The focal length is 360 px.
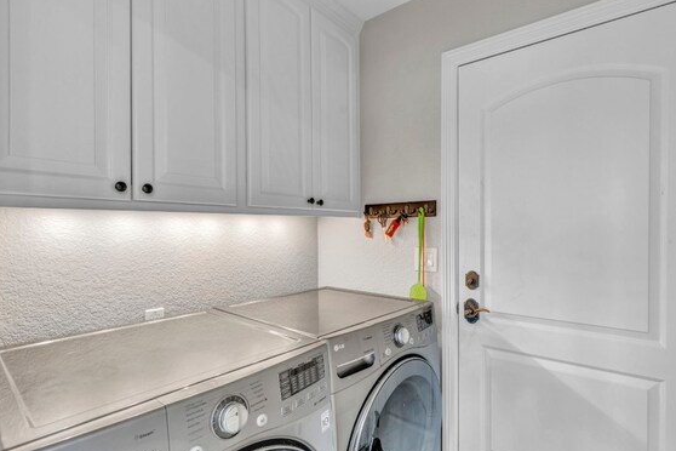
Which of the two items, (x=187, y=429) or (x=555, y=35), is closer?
(x=187, y=429)

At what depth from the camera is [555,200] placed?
1378 mm

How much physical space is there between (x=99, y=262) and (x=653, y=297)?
194 cm

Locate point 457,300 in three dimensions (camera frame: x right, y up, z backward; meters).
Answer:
(0.55, -0.34, -1.63)

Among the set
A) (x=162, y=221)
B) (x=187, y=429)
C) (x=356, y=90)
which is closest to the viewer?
(x=187, y=429)

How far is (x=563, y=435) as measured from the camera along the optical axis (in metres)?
1.35

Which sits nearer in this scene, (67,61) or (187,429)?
(187,429)

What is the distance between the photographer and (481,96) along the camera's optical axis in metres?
1.56

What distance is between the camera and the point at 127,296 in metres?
1.40

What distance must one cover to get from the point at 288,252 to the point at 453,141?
104 centimetres

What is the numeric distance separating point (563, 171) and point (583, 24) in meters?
0.54

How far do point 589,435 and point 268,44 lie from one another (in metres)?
1.95

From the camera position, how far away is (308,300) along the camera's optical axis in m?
1.84

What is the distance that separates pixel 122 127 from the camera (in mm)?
1095

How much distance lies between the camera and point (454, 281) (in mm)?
1629

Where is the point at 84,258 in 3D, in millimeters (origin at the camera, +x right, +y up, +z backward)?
(-901, -119, -1296)

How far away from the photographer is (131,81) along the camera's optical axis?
111 cm

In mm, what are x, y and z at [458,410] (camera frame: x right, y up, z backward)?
(550, -841, -1610)

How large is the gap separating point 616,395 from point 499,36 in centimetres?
145

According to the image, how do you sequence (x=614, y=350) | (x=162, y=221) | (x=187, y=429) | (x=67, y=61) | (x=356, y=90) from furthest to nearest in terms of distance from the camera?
(x=356, y=90)
(x=162, y=221)
(x=614, y=350)
(x=67, y=61)
(x=187, y=429)

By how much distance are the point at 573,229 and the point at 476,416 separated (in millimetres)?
899

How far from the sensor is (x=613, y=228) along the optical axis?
1.26 m

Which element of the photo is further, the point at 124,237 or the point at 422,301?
the point at 422,301
